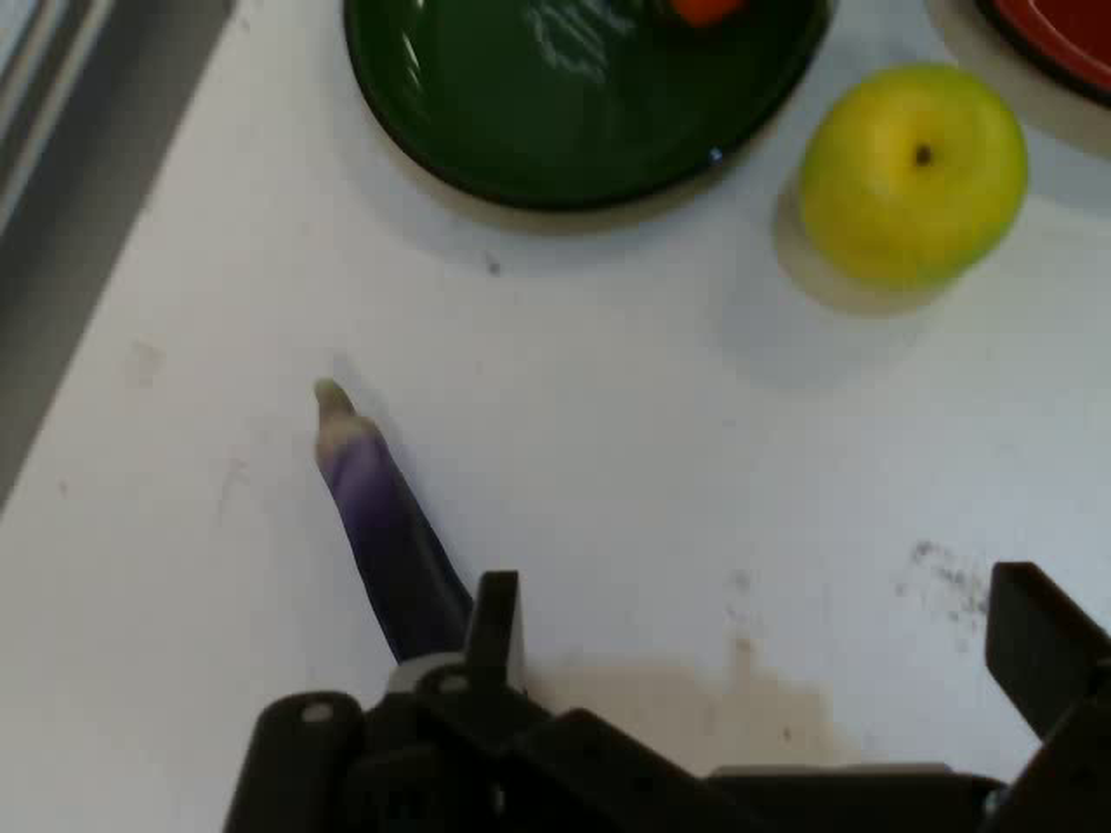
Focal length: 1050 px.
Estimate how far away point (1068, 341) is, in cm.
42.3
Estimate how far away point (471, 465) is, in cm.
46.8
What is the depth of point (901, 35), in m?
0.47
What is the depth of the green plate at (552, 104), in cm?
47.4
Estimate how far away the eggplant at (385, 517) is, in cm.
42.0
